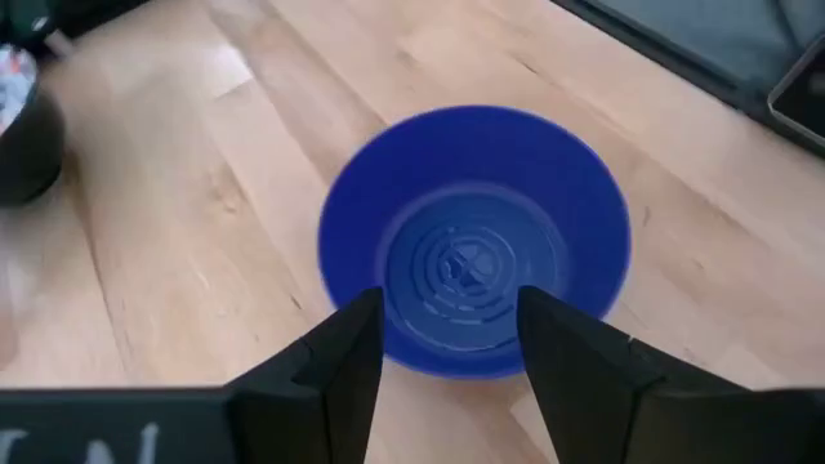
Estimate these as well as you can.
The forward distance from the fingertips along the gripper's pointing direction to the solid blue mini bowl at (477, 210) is 10.8 cm.
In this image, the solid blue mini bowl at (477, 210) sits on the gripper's right.
